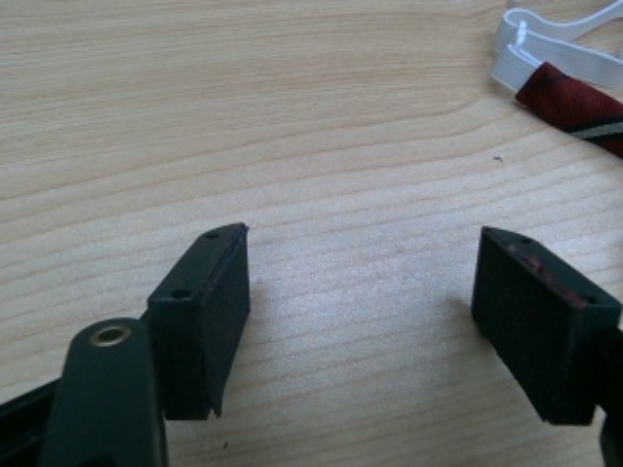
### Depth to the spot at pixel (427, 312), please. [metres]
0.107m

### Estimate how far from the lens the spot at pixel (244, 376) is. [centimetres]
9.9cm

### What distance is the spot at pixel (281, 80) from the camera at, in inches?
5.9in

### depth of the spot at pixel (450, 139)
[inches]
5.3in

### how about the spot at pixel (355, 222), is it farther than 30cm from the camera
nope

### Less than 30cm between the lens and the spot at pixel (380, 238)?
yep

